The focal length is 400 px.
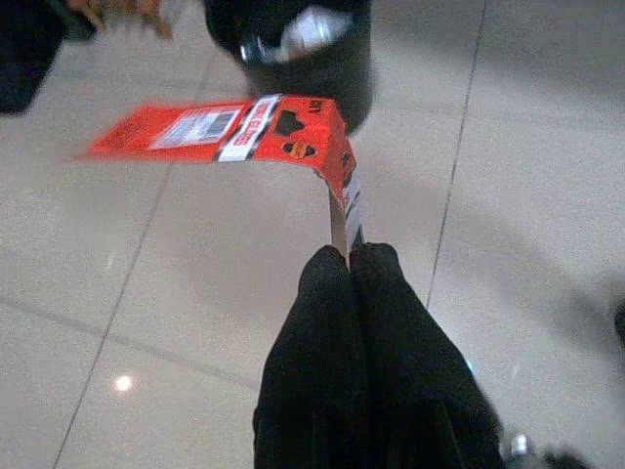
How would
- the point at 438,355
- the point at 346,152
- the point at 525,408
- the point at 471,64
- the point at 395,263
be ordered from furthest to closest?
1. the point at 471,64
2. the point at 525,408
3. the point at 346,152
4. the point at 395,263
5. the point at 438,355

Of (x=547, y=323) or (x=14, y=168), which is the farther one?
(x=14, y=168)

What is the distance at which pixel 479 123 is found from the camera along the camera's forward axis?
2.403 feet

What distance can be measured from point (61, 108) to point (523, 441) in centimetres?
112.2

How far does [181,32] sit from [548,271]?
90.7cm

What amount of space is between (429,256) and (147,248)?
537mm

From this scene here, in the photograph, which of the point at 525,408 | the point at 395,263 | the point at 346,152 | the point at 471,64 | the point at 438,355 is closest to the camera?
the point at 438,355

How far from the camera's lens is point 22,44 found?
905 mm

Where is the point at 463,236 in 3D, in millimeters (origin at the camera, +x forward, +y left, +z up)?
(673, -249, -6)

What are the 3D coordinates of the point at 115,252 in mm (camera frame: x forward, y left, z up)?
(791, 404, -39)

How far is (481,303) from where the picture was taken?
63.6 cm

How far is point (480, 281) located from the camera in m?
0.646

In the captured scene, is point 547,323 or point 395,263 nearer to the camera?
point 395,263

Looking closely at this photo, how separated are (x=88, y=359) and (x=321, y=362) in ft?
2.731

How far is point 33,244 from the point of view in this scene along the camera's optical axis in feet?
2.730

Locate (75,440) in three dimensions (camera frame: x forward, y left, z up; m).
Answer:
(0.697, 0.429, -0.368)

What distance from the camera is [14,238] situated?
0.844 metres

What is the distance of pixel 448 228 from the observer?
2.240 ft

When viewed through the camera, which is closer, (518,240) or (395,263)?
(395,263)

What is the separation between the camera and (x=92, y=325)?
0.756 m

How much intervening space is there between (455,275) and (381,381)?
25.10 inches

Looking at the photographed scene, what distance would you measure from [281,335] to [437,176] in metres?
0.696

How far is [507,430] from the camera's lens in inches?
22.58
